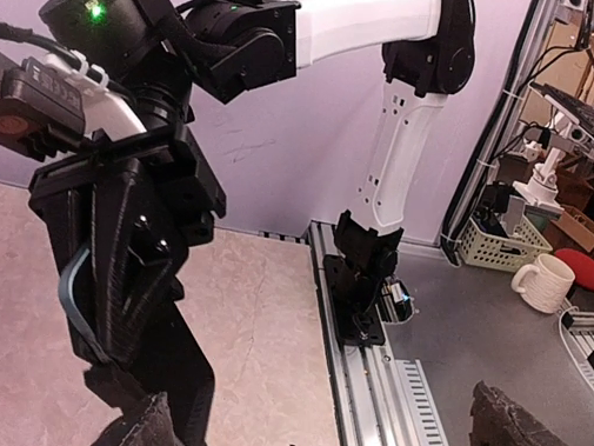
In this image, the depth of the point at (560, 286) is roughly six hundred eighty-eight millimetres.
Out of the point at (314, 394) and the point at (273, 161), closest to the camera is the point at (314, 394).
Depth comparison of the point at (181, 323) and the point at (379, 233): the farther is the point at (379, 233).
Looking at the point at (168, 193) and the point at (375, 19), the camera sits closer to the point at (168, 193).
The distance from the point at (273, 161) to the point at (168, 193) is five hundred fifty-six millimetres.
